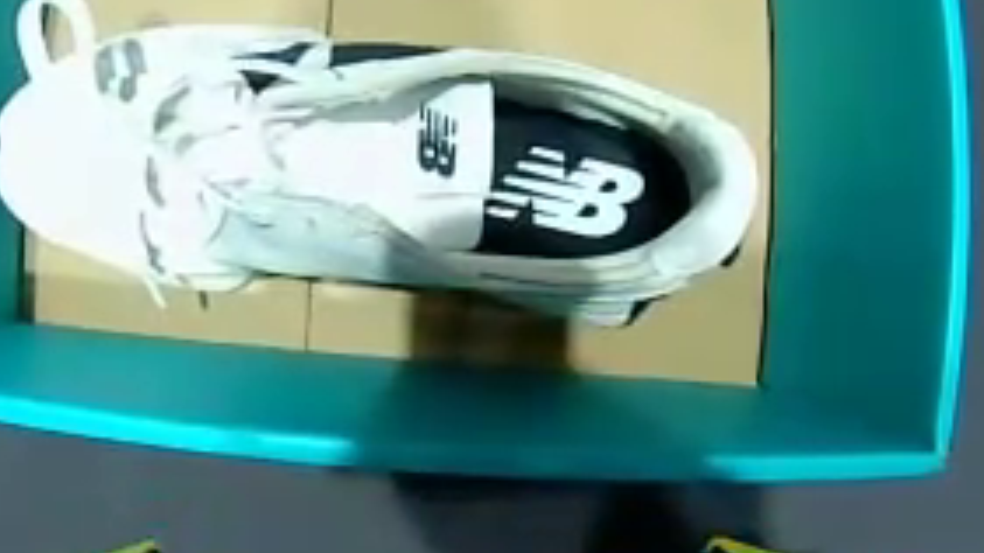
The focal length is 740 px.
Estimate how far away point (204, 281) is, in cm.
28.0
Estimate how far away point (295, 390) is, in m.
0.242
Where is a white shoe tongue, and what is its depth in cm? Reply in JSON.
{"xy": [407, 159], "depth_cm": 22.4}
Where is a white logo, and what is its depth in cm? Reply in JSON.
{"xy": [579, 201], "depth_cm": 27.3}
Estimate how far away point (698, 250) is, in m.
0.213
